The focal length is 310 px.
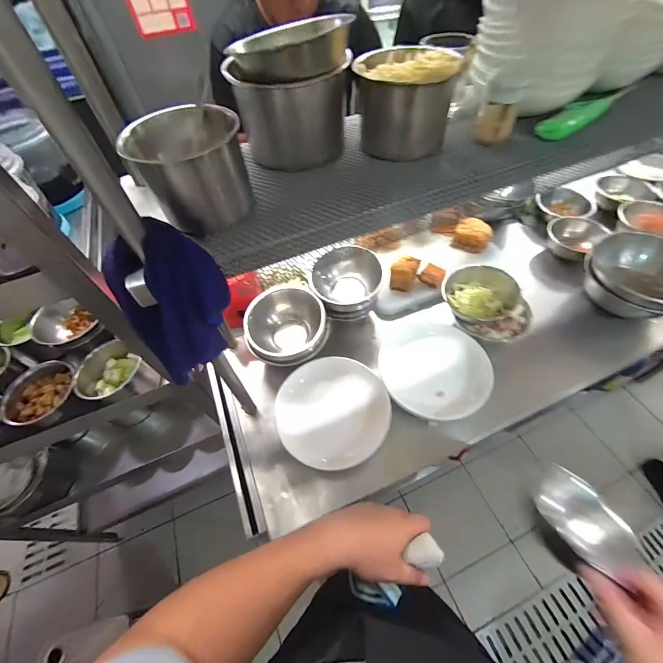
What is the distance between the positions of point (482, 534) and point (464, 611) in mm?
248

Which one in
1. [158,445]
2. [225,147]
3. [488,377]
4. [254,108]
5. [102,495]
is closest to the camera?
[225,147]

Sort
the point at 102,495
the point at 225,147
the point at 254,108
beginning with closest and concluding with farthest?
the point at 225,147, the point at 254,108, the point at 102,495

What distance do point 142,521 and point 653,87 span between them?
188.7cm

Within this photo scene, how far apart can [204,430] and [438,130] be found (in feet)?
3.260

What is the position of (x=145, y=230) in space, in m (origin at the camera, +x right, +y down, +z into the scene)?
(-0.190, -0.103, 0.321)

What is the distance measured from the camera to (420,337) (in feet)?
2.433

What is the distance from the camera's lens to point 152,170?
316 mm

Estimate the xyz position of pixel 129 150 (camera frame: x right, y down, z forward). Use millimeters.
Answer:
(-208, -187, 324)

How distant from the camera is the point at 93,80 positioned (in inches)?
13.96

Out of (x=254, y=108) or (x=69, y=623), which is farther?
(x=69, y=623)

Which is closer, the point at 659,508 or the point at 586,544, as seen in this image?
the point at 586,544

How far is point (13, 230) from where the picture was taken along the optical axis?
366 mm

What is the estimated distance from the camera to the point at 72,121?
239 millimetres

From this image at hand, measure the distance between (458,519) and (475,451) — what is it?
267 mm

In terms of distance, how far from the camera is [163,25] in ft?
3.625

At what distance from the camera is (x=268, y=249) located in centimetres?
35.4

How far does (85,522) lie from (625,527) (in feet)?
4.984

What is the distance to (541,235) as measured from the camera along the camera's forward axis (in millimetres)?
915

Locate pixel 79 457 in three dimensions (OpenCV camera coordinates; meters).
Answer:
(-0.735, 0.368, 0.915)

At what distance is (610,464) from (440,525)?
74.1cm

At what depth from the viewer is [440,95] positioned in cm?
39.3

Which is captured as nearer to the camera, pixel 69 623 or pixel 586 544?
pixel 586 544
